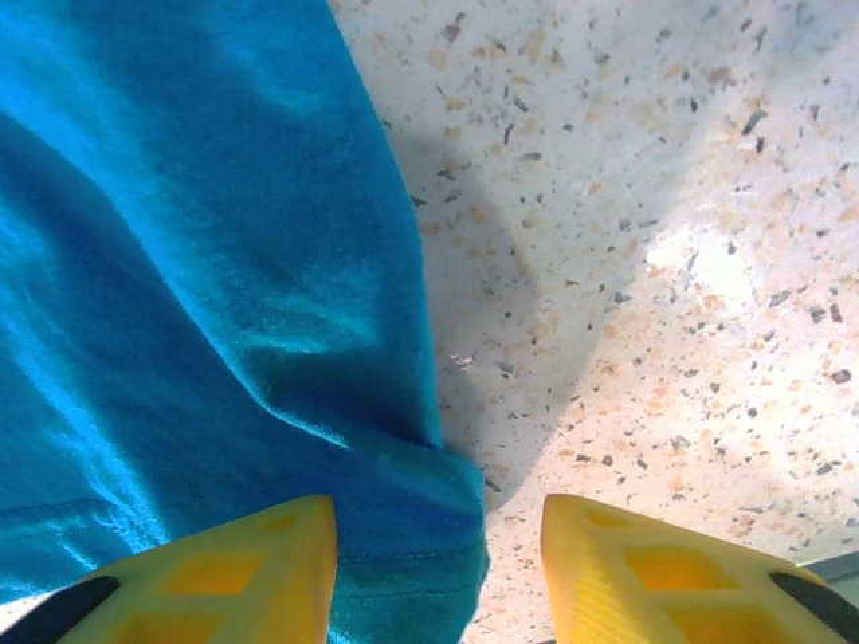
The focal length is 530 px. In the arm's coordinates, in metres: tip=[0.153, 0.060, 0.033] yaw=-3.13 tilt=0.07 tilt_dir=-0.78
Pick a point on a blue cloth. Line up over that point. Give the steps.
Blue cloth: at (216, 342)
Where the gripper would land: (441, 483)
Error right in the picture ≈ -0.040 m
Error up in the picture ≈ 0.029 m
Picture right, in the arm's axes = (cos(yaw), sin(yaw)) = (cos(-3.13), sin(-3.13)) = (-1.000, -0.012)
Picture up, in the arm's axes = (-sin(yaw), cos(yaw)) = (0.012, -1.000)
Move = error right × picture right + error up × picture up = -0.040 × (-1.000, -0.012) + 0.029 × (0.012, -1.000) = (0.040, -0.029) m
Target = tip + move = (0.153, 0.060) + (0.040, -0.029) = (0.193, 0.031) m
Distance to move = √(0.040² + (-0.029)²) = 0.049 m
Already lined up (within 0.02 m)? 0.049 ≥ 0.02, so no
